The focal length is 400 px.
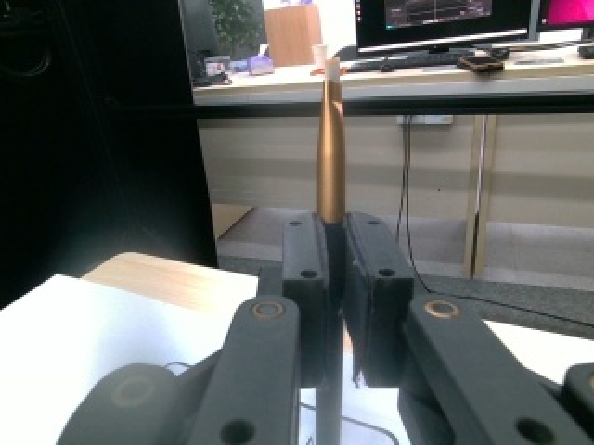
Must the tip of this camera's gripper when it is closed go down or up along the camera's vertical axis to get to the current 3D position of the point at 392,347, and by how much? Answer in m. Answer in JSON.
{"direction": "down", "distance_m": 0.017}

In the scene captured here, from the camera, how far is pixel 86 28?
46.89 inches

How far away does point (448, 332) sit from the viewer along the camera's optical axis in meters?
0.065

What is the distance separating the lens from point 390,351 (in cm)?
8.2

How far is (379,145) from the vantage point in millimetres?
1361

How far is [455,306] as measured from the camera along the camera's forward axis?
7.2cm

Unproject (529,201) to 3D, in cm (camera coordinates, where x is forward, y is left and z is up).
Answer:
(128.1, -74.4, 6.9)

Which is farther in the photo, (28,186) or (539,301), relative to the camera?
(539,301)

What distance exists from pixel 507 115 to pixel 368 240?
50.87 inches

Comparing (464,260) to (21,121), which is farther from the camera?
(464,260)

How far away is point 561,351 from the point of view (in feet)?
1.118

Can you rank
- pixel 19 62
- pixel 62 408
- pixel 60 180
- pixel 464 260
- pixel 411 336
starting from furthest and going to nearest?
pixel 464 260 > pixel 60 180 > pixel 19 62 > pixel 62 408 > pixel 411 336

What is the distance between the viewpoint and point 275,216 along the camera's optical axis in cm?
212.5

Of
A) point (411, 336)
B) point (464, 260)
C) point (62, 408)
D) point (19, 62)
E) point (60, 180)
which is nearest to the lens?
point (411, 336)

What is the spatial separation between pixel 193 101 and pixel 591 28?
4.180ft

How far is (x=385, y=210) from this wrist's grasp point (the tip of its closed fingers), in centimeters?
139.0

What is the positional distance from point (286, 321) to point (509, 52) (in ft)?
4.855

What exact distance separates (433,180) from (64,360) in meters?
1.224

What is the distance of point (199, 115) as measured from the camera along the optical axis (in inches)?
45.48

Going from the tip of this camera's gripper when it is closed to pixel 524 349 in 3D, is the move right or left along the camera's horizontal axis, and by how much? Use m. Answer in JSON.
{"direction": "right", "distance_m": 0.189}

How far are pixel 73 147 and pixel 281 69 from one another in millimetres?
974

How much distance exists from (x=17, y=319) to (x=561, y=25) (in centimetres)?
159.4

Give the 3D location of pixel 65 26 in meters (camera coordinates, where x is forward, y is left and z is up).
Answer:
(1.139, 0.661, 0.561)

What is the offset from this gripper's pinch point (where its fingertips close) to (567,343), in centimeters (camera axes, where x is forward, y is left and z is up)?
(23.6, -22.6, -9.8)

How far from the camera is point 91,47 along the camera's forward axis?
1.214 meters

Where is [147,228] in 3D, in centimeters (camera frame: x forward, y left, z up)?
(149.2, 55.5, -2.4)

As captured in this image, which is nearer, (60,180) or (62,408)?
(62,408)
